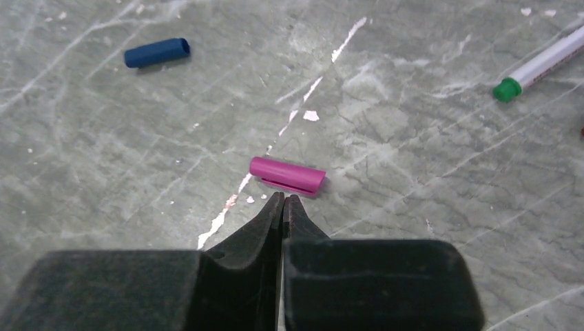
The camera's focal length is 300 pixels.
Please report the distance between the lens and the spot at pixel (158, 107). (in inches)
roughly 7.7 inches

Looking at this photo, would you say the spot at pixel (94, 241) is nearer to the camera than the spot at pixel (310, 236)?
nope

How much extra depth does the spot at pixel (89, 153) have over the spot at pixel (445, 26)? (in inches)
roughly 1.8 inches

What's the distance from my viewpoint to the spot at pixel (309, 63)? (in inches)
roughly 6.9 inches

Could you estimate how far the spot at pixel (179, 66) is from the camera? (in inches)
roughly 7.6 inches

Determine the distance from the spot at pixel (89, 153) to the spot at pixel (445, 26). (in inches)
roughly 9.3 inches

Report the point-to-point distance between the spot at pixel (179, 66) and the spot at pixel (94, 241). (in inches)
roughly 5.1 inches

